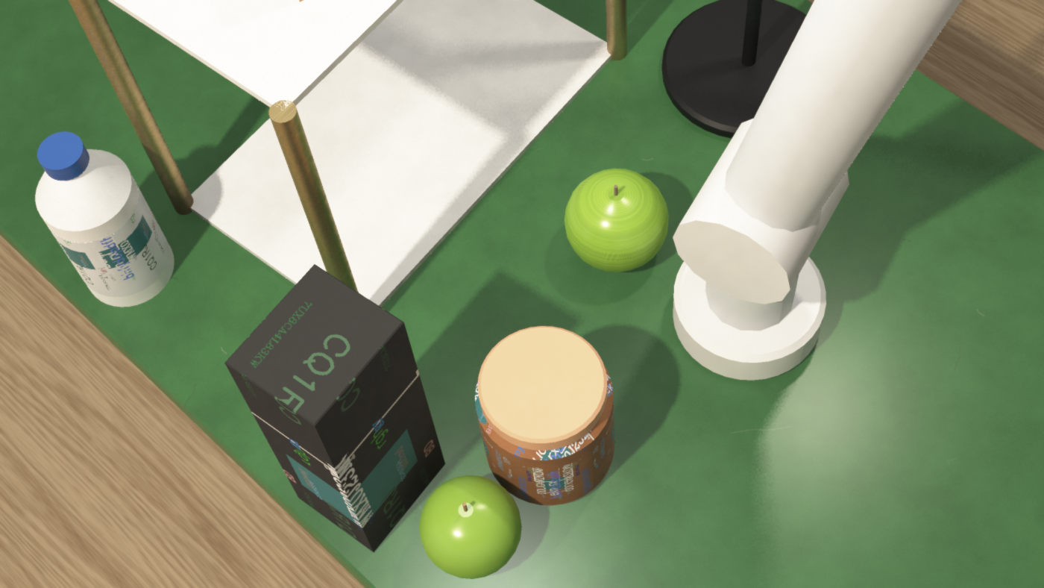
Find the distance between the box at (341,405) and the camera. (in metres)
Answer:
Roughly 0.804 m.
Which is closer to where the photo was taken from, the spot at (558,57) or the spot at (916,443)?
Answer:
The spot at (916,443), I think.
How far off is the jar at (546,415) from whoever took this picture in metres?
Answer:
0.895 m.
